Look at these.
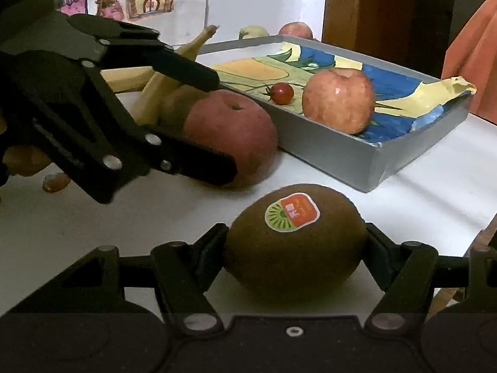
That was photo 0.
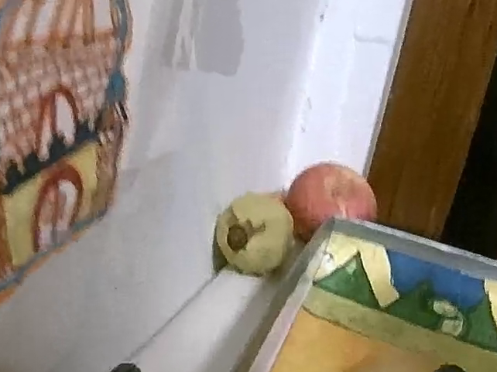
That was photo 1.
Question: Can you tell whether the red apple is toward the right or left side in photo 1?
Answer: Right

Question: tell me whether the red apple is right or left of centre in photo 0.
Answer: Right

